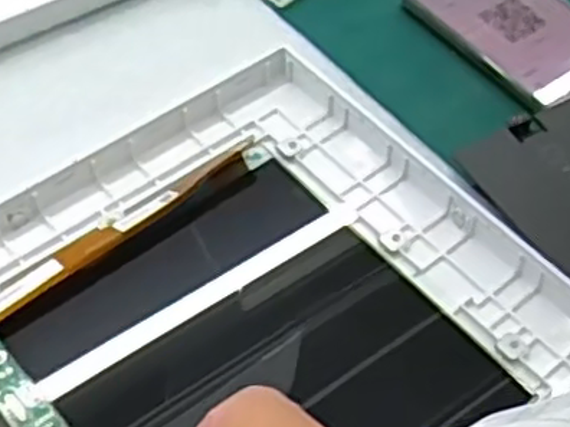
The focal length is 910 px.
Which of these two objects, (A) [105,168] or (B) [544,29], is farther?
(B) [544,29]

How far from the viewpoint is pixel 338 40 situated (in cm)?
48.8

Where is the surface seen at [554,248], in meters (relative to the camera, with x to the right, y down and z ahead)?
(0.116, 0.015, 0.383)

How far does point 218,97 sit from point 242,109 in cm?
1.3

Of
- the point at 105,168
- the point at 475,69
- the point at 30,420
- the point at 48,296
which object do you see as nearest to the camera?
the point at 30,420

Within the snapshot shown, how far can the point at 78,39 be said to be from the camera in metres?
0.48

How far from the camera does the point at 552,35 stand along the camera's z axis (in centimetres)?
48.3

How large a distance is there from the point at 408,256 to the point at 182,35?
18.4 cm

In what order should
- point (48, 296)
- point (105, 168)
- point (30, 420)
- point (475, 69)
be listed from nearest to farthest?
point (30, 420)
point (48, 296)
point (105, 168)
point (475, 69)

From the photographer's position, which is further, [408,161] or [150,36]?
[150,36]

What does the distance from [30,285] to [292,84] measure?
16.3cm

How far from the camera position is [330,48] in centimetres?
48.5

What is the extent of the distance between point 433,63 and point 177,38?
136mm

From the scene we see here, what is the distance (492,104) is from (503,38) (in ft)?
0.18

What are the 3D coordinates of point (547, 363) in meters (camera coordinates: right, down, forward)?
(0.107, 0.061, 0.359)

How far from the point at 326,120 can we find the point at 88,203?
0.12 metres

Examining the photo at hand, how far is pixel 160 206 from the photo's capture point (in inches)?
15.76

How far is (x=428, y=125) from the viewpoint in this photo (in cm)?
44.2

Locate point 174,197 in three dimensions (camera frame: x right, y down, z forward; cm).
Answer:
(-4.8, -0.7, 40.2)

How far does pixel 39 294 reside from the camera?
37.2cm

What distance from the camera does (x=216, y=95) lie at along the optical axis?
1.448ft

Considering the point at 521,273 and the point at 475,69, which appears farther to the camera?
the point at 475,69

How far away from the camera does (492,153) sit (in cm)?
42.4
